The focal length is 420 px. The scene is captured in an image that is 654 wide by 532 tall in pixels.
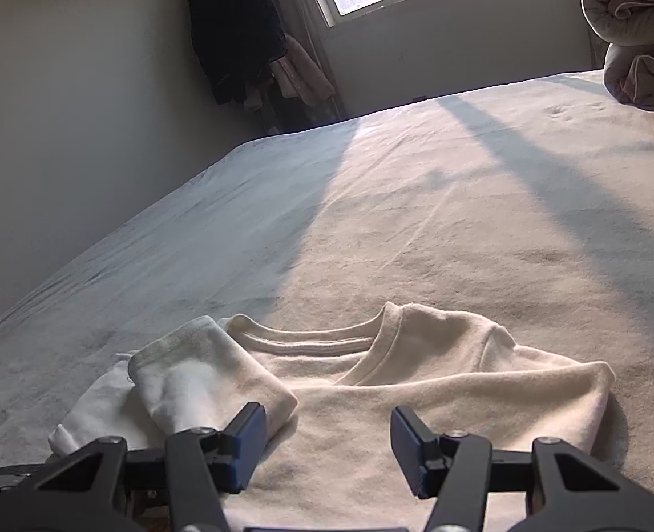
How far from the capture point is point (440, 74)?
210.5cm

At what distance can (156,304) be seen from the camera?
500mm

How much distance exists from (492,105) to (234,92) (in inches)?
72.54

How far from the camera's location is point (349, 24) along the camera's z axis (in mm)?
2191

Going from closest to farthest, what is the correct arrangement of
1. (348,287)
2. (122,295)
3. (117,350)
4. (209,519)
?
(209,519), (348,287), (117,350), (122,295)

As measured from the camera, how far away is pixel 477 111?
2.709 ft

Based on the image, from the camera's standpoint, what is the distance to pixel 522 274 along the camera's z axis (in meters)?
0.267

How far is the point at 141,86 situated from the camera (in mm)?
1984

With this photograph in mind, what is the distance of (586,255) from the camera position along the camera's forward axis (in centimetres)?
25.4

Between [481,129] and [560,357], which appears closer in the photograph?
[560,357]

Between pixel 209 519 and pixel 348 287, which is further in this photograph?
pixel 348 287

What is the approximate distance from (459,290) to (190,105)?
7.693 feet

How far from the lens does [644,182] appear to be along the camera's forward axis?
1.007ft

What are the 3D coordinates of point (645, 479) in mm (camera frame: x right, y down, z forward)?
(124, 78, 113)

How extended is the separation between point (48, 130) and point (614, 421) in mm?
2128

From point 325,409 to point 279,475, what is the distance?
1.80 inches

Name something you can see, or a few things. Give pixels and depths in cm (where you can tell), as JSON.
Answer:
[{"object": "bed", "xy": [523, 205], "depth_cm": 35.7}, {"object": "shirt", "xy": [380, 422]}]

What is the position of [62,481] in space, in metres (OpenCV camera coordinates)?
(-0.054, 0.042, 0.065)
